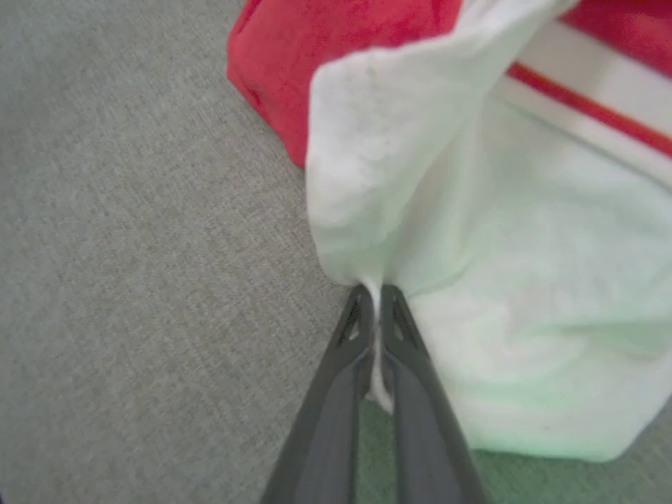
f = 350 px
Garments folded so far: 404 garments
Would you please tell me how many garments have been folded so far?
404 garments
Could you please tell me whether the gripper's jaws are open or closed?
Closed on some fabric
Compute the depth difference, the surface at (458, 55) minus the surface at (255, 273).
about -41 millimetres
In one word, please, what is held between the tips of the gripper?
Fabric
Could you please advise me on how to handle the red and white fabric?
Keep a firm but gentle grip on the fabric and move it slowly so that it doesn't slip or snag.
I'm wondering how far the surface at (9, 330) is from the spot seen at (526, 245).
about 163 millimetres
